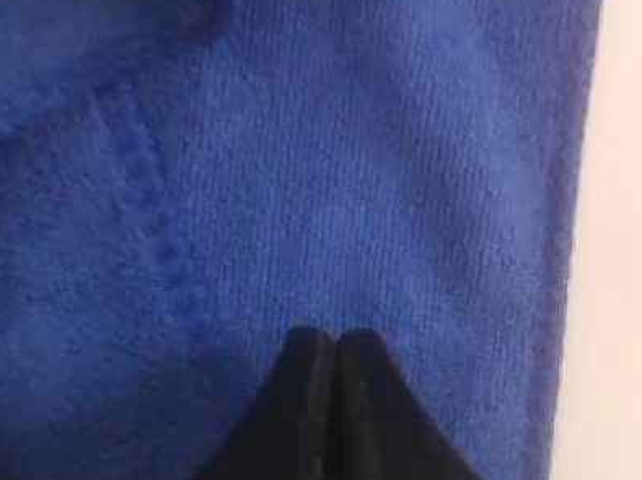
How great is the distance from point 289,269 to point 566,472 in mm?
64

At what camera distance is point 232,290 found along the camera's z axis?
12.2cm

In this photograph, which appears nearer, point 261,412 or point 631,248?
point 261,412

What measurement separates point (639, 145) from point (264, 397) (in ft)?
0.27

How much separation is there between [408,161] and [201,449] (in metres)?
0.05

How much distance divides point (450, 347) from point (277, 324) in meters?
0.03

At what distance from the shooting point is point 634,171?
137 mm

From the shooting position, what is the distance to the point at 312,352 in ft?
0.35

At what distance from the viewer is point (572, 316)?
0.14m

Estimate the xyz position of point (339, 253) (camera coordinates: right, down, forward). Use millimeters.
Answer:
(3, 2, 123)

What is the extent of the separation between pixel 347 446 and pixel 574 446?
69 mm

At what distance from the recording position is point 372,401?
95 millimetres

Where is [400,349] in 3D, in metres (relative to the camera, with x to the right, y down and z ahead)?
(0.012, 0.017, 0.127)

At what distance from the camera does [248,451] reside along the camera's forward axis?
0.276ft

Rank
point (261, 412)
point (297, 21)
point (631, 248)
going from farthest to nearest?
point (631, 248) → point (297, 21) → point (261, 412)

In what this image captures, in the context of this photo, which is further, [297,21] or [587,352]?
[587,352]

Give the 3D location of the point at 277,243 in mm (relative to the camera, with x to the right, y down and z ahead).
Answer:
(-7, 0, 121)

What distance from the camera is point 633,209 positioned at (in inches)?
5.43

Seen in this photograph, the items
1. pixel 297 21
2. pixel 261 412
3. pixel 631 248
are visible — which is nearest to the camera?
pixel 261 412

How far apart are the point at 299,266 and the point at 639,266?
2.40 inches

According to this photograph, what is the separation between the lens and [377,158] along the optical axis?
122 millimetres

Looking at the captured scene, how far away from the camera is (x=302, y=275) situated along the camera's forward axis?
12.3 cm

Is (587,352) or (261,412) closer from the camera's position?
(261,412)
